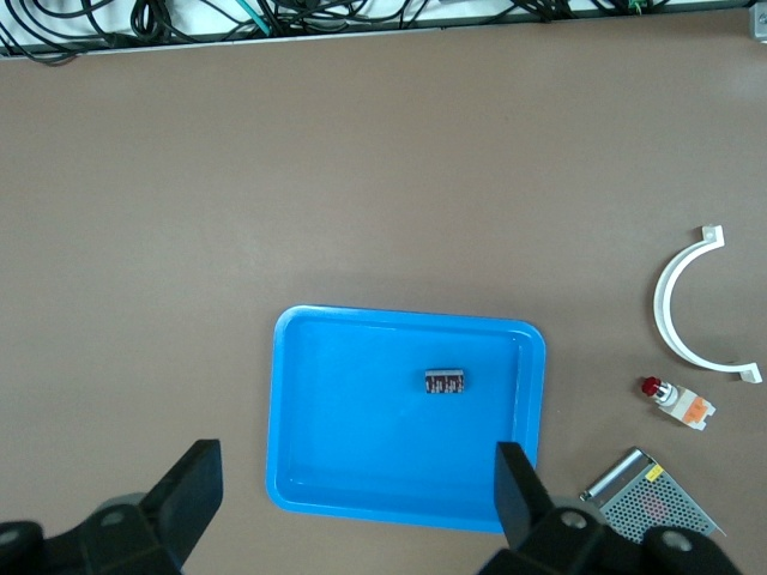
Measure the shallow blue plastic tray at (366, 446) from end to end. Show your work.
Real size ≈ 33.3 cm
Edge pixels: (271, 409), (538, 428)
Size in the image = √((538 - 271)² + (428 - 409)²) = 268 px
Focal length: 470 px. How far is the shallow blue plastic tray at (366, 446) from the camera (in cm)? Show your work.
Distance from the camera = focal length × real size / size in the image = 470 × 33.3 / 268 = 58.4 cm
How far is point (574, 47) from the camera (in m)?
0.58
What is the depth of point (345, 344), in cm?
60.3
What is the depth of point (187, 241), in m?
0.61
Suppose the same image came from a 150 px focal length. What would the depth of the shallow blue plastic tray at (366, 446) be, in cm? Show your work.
Distance from the camera = focal length × real size / size in the image = 150 × 33.3 / 268 = 18.6 cm
